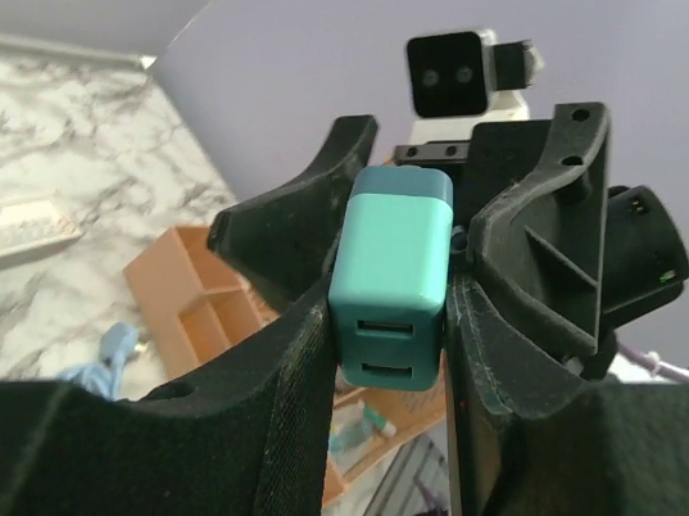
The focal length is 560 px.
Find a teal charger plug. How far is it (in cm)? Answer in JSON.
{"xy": [389, 277], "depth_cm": 12.3}
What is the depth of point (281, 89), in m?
0.884
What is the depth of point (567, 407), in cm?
4.1
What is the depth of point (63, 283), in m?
0.544
